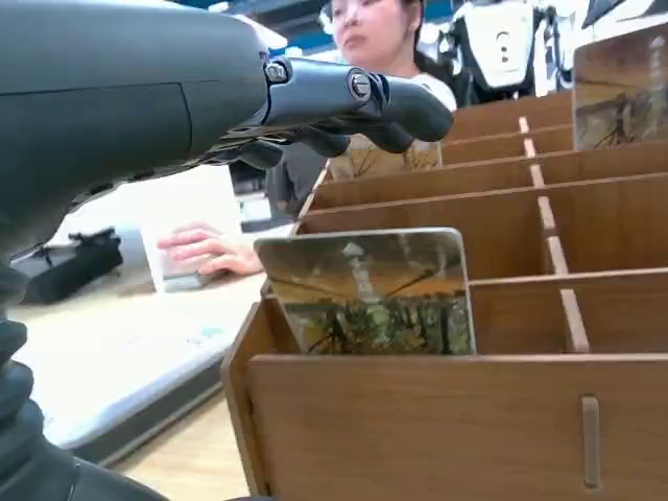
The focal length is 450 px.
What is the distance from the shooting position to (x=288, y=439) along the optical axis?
13.3 centimetres

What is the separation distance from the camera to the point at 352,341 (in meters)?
0.127

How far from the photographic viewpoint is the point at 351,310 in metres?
0.120

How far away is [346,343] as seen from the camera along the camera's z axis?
0.421ft

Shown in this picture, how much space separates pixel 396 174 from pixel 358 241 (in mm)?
95

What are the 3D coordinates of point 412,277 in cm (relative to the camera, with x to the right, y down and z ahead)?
(1.9, 0.6, 10.6)

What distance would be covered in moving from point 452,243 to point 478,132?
13.9cm

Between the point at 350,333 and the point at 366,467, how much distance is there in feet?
0.125

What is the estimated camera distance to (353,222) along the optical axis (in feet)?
0.591

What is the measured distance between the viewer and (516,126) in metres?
0.212

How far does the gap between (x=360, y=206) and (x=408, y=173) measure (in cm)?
2.7

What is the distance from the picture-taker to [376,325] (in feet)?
0.397

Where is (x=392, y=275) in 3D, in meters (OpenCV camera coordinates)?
(0.014, 0.006, 0.108)

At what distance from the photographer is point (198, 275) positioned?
1.744 ft

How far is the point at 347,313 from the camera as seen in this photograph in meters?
0.121

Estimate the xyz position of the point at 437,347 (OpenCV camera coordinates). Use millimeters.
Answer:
(28, 26, 120)

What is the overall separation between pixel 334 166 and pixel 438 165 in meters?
0.046
